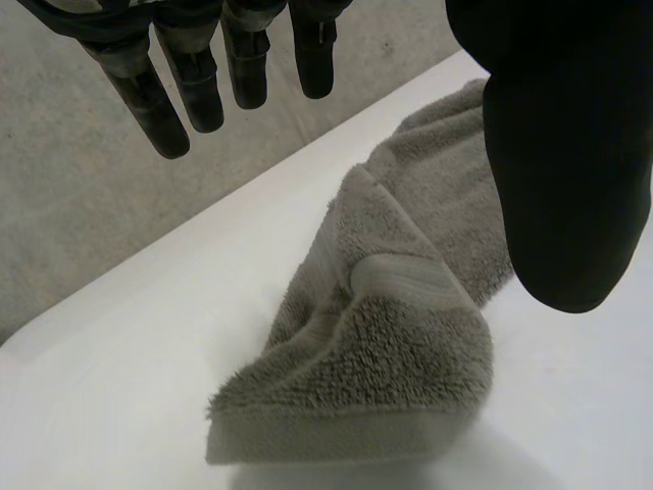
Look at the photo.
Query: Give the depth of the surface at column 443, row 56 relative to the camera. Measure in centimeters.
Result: The distance between the lens and the surface at column 443, row 56 is 77.3 centimeters.
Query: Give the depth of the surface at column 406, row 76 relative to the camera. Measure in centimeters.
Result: The distance between the lens and the surface at column 406, row 76 is 75.2 centimeters.
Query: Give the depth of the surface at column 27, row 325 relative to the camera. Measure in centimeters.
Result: The distance between the lens and the surface at column 27, row 325 is 57.9 centimeters.
